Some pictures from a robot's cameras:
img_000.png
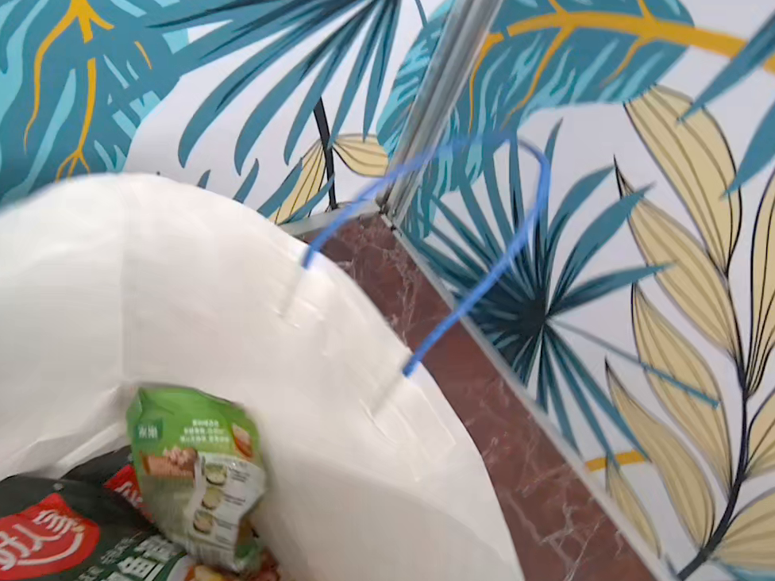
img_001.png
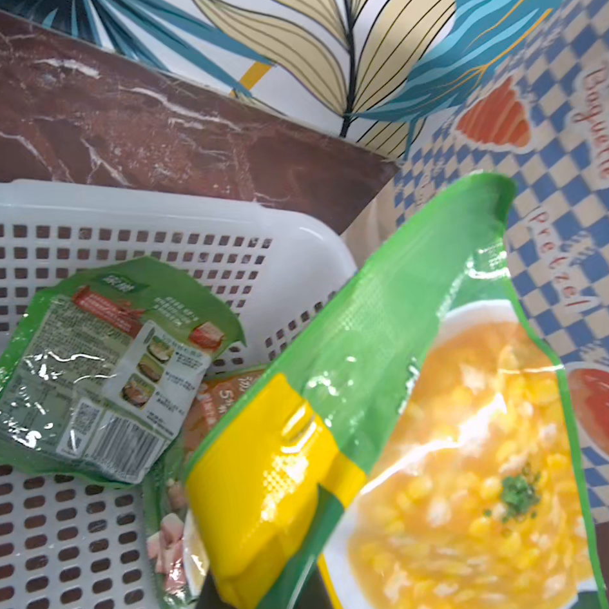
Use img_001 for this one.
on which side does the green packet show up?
Left

